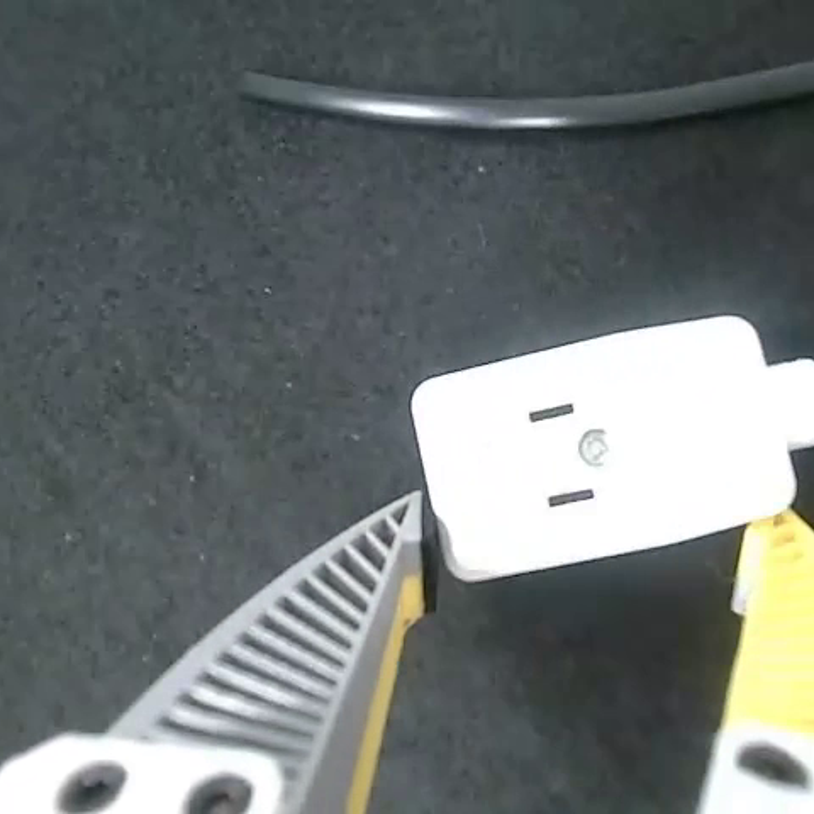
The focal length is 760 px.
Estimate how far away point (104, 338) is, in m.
0.208
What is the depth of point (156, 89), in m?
0.214
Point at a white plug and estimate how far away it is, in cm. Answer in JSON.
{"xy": [626, 441], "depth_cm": 11.7}
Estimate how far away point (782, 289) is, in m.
0.145
